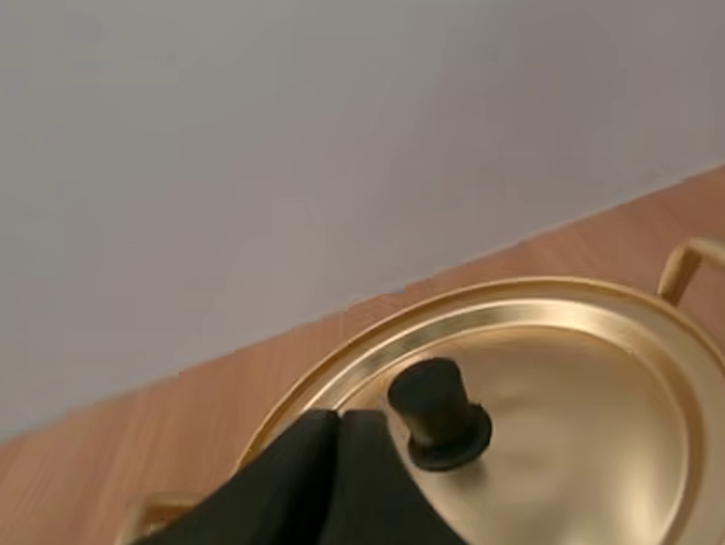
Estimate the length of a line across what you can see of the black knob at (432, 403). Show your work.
Physical size ≈ 3.3 cm
Endpoints: (413, 364), (463, 464)
Size in the image = sqrt((463 - 413)^2 + (464 - 364)^2) = 112 px
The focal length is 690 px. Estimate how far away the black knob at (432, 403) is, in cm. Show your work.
Distance from the camera = focal length * physical size / size in the image = 690 * 3.3 / 112 = 20.3 cm
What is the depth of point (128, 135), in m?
0.381
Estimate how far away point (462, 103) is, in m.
0.397
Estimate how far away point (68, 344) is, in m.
0.444
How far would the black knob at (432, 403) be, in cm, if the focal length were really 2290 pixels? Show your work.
Distance from the camera = focal length * physical size / size in the image = 2290 * 3.3 / 112 = 67.5 cm
